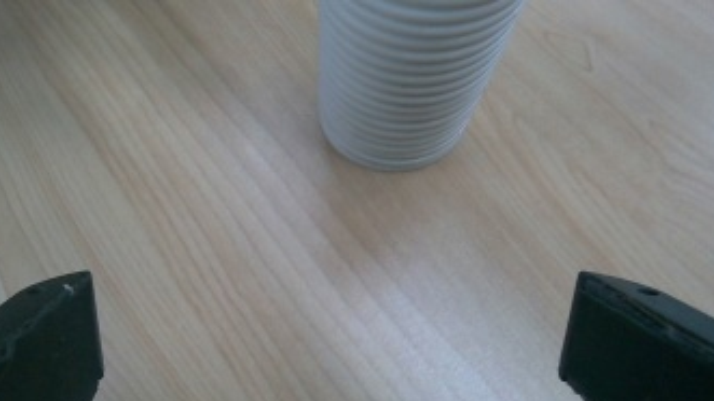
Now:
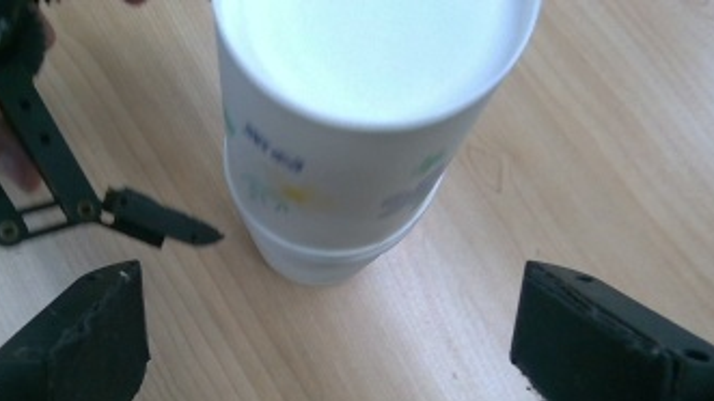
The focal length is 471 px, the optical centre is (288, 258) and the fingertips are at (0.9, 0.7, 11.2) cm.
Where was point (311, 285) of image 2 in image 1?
[393, 171]
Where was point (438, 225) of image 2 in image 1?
[528, 104]
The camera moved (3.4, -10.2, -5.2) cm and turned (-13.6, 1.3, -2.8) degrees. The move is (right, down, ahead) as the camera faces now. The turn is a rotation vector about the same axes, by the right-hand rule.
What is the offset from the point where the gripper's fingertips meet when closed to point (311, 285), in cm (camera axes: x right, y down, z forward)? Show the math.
Same point in image 1: (393, 171)
Lens distortion: small
Without the rotation = (393, 171) rotated by (13.6, -1.3, 2.8) degrees = (397, 54)
Disparity in y = 54 − 285 = -231 px
Pixels from centre = 54 − 258 = -204 px
Depth = (focal length × move down − pixels from centre × move ahead) / disparity = (471 × (-10.2) − (-204) × (-5.2)) / (-231) = (-4804.2 − 1060.8) / (-231) = -5865 / (-231) = 25.4 cm
Right of the camera = (x − centre x) × depth / focal length = (311 − 288) × 25.4 / 471 = 1.2 cm
Down from the camera = (y − centre y) × depth / focal length = (285 − 258) × 25.4 / 471 = 1.5 cm
From the fingertips = (right, down, depth) − fingertips = (1.2, 1.5, 25.4) − (0.9, 0.7, 11.2) = (0.3, 0.8, 14.2) cm
Would the fingertips close on that exact spot? no
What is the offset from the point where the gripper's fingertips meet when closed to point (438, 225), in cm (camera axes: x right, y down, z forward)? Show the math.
Same point in image 1: (528, 104)
Lens distortion: small
Without the rotation = (528, 104) rotated by (13.6, -1.3, 2.8) degrees = (552, -16)
Disparity in y = -16 − 225 = -241 px
Pixels from centre = -16 − 258 = -274 px
Depth = (focal length × move down − pixels from centre × move ahead) / disparity = (471 × (-10.2) − (-274) × (-5.2)) / (-241) = (-4804.2 − 1424.8) / (-241) = -6229 / (-241) = 25.8 cm
Right of the camera = (x − centre x) × depth / focal length = (438 − 288) × 25.8 / 471 = 8.2 cm
Down from the camera = (y − centre y) × depth / focal length = (225 − 258) × 25.8 / 471 = -1.8 cm
From the fingertips = (right, down, depth) − fingertips = (8.2, -1.8, 25.8) − (0.9, 0.7, 11.2) = (7.3, -2.5, 14.6) cm
Would the fingertips close on that exact spot? no
